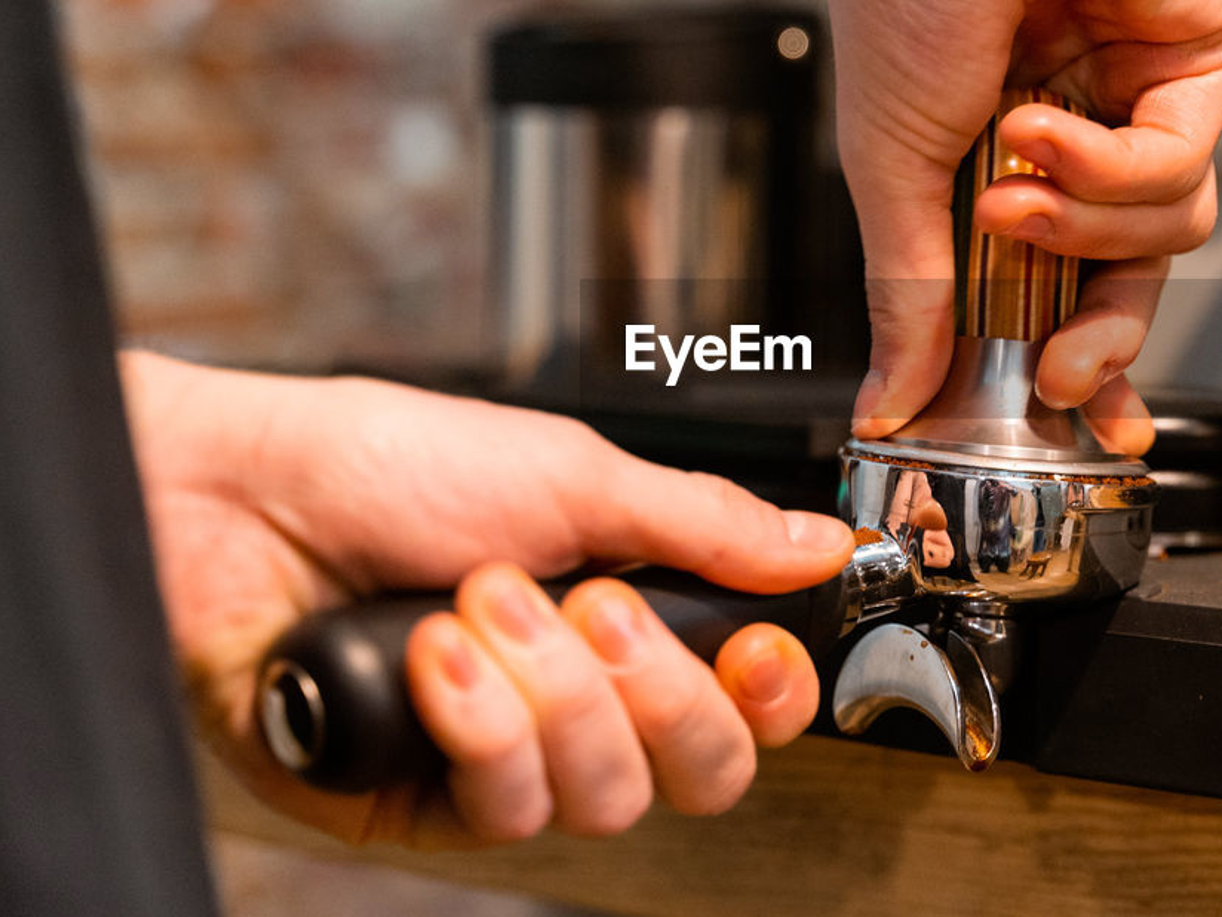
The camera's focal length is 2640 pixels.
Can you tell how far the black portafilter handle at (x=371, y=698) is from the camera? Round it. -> 20 in
